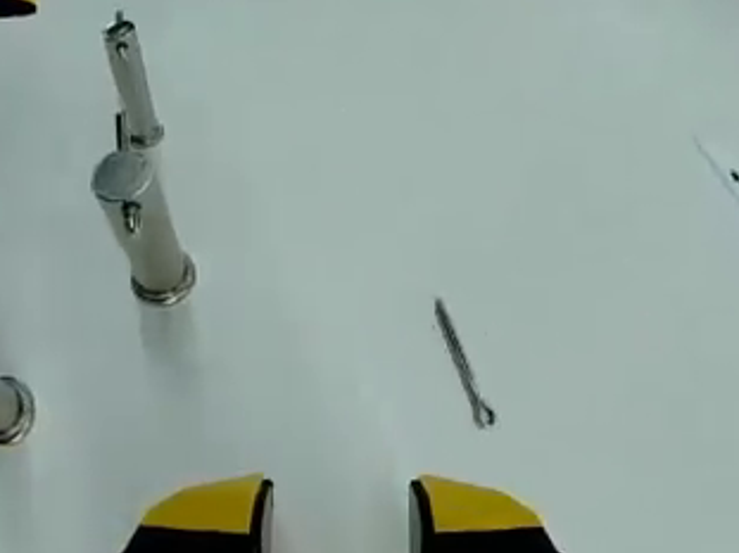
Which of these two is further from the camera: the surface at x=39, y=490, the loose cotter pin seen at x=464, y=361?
the loose cotter pin seen at x=464, y=361
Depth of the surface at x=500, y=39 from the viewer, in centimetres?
29.8 cm
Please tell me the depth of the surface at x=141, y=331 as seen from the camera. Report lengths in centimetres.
17.2 cm
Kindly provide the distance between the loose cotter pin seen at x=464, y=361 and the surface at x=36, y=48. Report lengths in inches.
11.8 in
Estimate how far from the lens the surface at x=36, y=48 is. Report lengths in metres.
0.238 m
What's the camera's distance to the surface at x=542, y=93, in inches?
10.9 in
